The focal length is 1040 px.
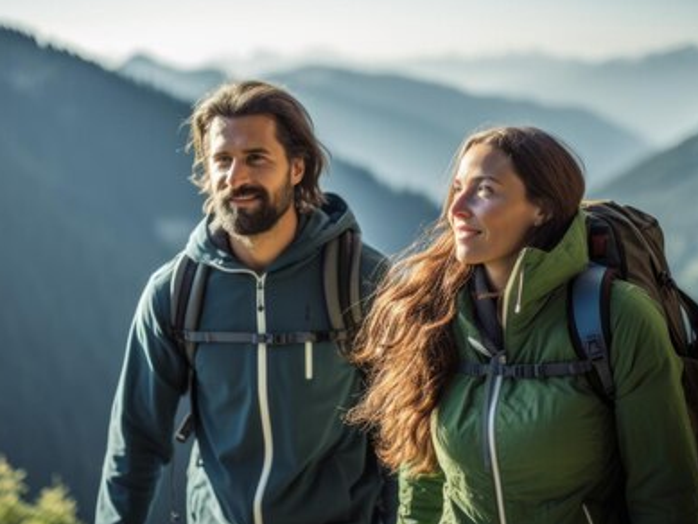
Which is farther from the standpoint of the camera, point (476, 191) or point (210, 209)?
point (210, 209)

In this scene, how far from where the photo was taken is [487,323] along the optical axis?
2.96 m

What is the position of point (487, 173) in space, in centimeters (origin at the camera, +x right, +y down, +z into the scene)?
(39, -25, 292)

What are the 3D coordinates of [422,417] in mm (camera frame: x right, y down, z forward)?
(219, 463, 3111)

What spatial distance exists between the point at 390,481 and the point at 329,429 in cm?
42

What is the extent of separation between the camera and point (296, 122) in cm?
441

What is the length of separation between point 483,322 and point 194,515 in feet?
5.86

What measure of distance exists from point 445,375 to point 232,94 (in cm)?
182

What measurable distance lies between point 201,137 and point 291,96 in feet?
1.55

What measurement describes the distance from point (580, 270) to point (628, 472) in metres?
0.53

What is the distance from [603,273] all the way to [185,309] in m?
1.93

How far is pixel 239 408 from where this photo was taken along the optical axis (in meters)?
4.04

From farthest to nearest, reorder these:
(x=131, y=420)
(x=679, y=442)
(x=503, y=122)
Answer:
(x=131, y=420)
(x=503, y=122)
(x=679, y=442)

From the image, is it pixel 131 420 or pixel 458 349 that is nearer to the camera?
pixel 458 349

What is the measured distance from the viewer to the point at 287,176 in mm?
4368

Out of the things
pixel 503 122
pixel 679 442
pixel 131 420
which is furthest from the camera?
pixel 131 420

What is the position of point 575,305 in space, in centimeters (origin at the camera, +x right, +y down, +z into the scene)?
(58, 11, 271)

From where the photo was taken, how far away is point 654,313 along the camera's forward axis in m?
2.63

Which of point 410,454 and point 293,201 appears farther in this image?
point 293,201

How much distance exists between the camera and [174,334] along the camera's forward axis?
4162 mm

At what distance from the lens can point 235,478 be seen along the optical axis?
13.2 feet

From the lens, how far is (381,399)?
3.33 m

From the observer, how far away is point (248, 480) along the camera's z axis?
4.01m
